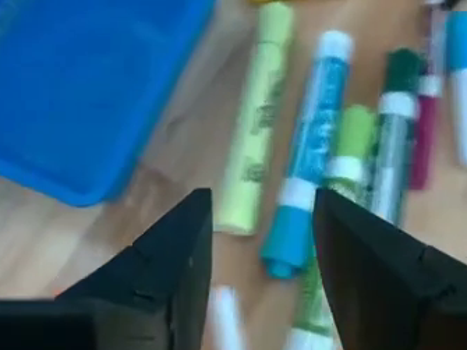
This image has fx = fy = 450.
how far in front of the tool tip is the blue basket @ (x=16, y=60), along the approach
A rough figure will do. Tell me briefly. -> 13 cm ahead.
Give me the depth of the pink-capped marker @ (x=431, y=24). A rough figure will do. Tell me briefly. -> About 25 cm.
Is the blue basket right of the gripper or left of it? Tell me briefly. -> Looks like left.
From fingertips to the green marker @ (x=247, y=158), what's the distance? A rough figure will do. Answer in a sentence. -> Distance is 9 cm.
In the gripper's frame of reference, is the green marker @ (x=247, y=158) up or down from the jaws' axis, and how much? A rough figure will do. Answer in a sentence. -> The gripper should go 2 cm down.
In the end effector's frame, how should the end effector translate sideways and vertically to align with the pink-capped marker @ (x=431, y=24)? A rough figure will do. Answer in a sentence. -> Shift 10 cm right and 3 cm up.
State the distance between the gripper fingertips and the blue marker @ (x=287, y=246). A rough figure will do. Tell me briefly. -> Approximately 8 cm.
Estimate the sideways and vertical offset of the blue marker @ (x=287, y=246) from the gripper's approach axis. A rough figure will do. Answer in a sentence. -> Shift 2 cm right and 5 cm down.
